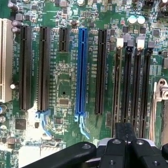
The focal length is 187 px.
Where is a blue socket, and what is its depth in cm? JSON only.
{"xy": [82, 71], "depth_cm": 19.4}
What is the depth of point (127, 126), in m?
0.148
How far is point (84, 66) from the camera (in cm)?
19.5
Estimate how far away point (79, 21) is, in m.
0.198
